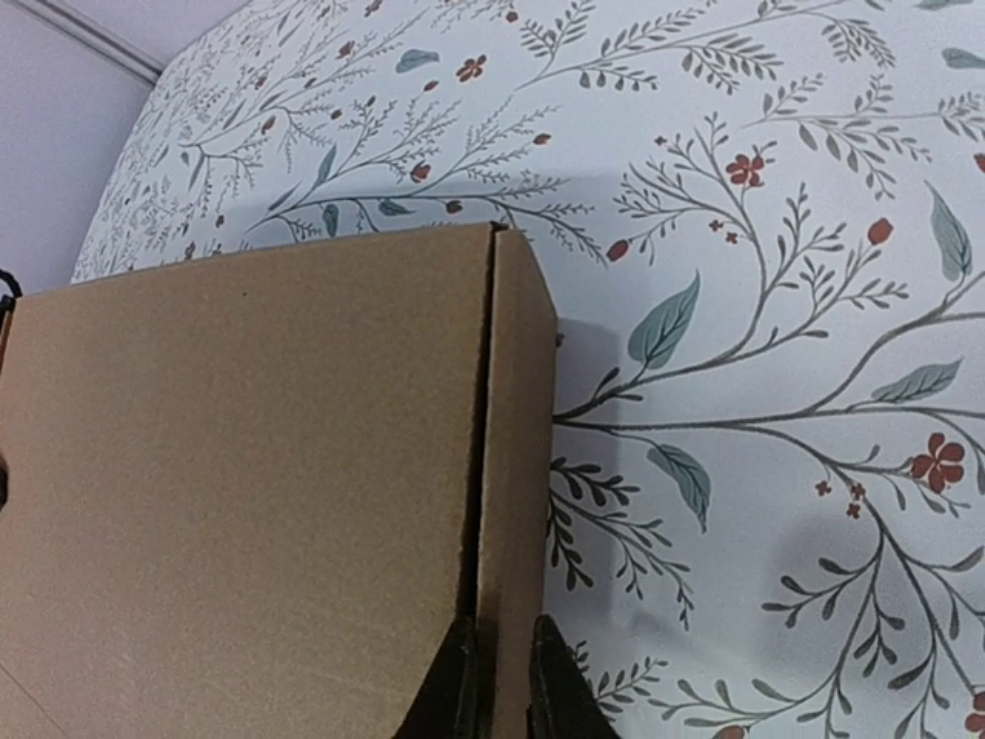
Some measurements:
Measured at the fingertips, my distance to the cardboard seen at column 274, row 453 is 7.0 centimetres.
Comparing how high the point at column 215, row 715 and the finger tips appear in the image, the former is lower.
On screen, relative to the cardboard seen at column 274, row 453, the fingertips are lower.
